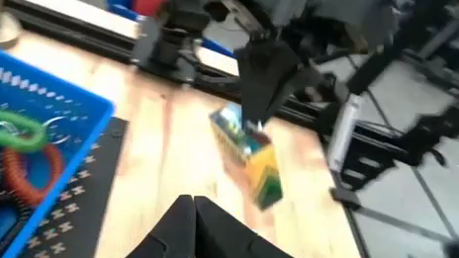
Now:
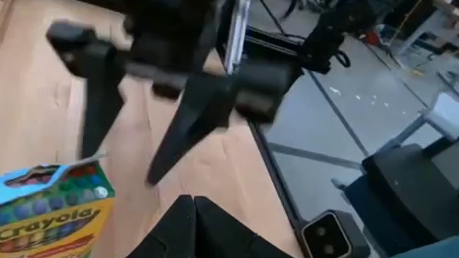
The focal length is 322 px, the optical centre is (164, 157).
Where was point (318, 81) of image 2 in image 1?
hidden
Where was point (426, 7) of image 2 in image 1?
out of view
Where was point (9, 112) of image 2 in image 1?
hidden
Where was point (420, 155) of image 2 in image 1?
out of view
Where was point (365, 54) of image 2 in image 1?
hidden
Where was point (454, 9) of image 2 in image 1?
out of view
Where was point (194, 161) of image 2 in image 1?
[307, 254]
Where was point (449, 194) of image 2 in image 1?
out of view
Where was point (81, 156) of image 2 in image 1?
out of view
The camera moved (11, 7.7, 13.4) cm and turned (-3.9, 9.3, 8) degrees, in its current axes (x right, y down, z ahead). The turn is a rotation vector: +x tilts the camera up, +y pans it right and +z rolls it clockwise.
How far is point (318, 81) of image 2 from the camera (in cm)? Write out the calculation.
In image 1: hidden, so can't triangulate
Depth by eye ≈ 285.6 cm
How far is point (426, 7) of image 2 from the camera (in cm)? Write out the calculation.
In image 1: out of view, so can't triangulate
Depth by eye ≈ 411.9 cm
